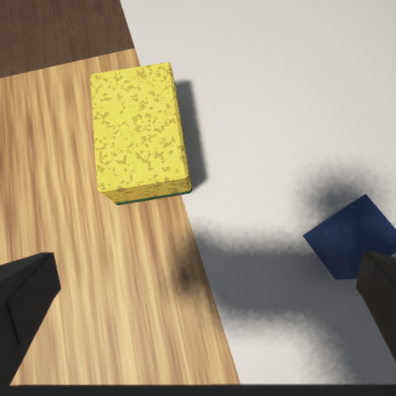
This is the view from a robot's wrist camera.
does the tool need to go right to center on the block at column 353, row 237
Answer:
yes
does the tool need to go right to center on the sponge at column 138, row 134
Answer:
no
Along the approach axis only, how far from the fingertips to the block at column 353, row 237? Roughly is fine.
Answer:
about 0.07 meters
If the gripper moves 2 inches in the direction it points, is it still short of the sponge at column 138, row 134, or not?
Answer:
yes
